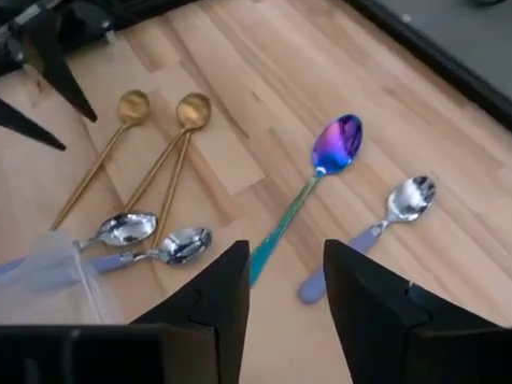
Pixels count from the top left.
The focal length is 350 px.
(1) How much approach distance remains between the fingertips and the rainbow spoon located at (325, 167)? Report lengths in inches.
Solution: 9.4
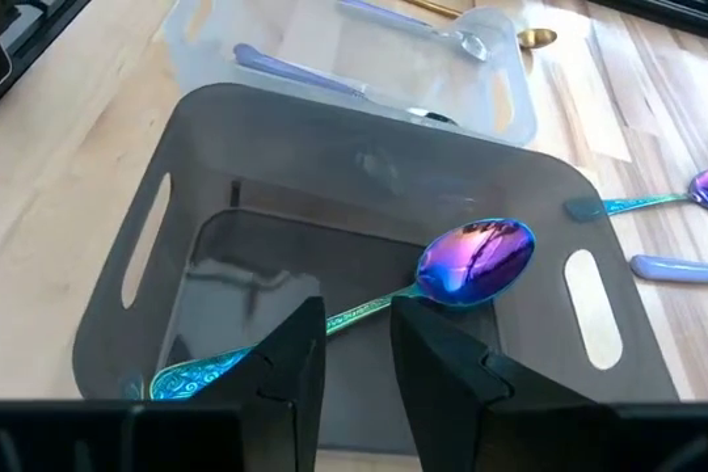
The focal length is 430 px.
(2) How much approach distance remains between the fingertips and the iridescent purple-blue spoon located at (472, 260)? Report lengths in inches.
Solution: 4.0
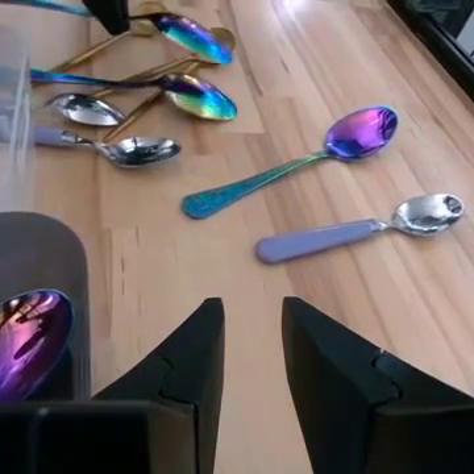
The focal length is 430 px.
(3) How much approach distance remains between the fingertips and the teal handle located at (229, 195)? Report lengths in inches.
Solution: 7.6
